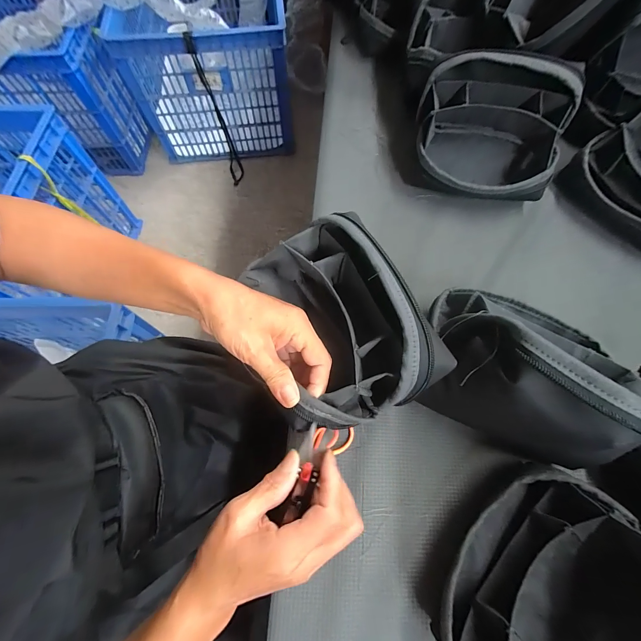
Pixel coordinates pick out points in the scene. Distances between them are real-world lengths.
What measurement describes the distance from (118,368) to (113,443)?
10.6 centimetres

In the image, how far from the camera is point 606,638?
19.9 cm

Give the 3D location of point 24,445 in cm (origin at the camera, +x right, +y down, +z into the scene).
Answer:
(-16.4, 6.9, 16.5)

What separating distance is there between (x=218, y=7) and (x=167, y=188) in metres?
1.145

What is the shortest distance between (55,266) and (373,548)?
13.81 inches

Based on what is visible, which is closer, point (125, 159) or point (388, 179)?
point (388, 179)

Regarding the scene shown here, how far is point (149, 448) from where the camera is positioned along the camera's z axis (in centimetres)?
33.3

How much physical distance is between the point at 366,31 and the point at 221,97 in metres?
1.138

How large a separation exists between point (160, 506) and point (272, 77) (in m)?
1.571

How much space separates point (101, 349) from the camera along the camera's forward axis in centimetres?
38.8

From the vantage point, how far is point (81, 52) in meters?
1.282

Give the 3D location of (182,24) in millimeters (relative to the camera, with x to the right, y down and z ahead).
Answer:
(-641, -1375, 1381)

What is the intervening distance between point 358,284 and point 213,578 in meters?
0.235

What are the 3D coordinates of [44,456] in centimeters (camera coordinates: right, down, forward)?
(-16.0, 7.9, 17.3)

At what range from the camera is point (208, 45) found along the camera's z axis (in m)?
1.142

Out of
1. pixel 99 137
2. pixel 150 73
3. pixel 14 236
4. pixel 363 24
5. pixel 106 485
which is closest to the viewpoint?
pixel 14 236

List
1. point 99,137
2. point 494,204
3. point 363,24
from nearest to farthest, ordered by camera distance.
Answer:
point 494,204, point 363,24, point 99,137

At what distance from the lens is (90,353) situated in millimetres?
379

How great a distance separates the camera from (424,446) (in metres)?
0.283

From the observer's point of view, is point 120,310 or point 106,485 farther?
point 120,310

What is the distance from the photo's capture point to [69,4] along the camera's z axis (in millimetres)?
1158

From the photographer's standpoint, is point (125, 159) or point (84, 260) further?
point (125, 159)

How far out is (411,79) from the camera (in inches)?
16.20
